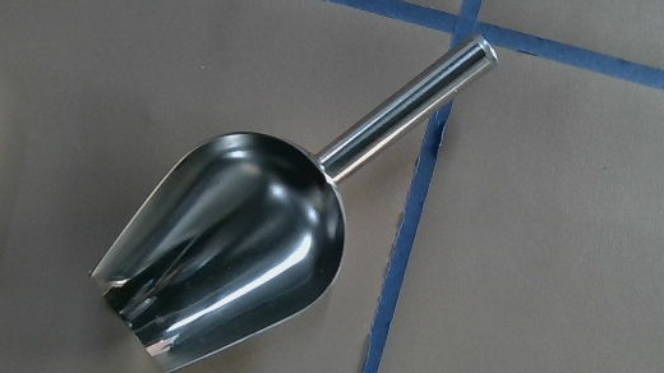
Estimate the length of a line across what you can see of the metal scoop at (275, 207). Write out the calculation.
Actual span ≈ 24.0 cm
Endpoints: (130, 326), (482, 38)
Span in the image = √((482 - 130)² + (326 - 38)²) = 455 px
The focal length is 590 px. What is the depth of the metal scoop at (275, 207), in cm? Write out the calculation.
Depth = focal length · actual span / span in the image = 590 · 24.0 / 455 = 31.1 cm
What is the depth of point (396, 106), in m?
0.279
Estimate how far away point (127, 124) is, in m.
0.332
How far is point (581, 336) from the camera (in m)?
0.338
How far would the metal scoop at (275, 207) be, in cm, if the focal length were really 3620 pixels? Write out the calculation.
Depth = focal length · actual span / span in the image = 3620 · 24.0 / 455 = 190.9 cm
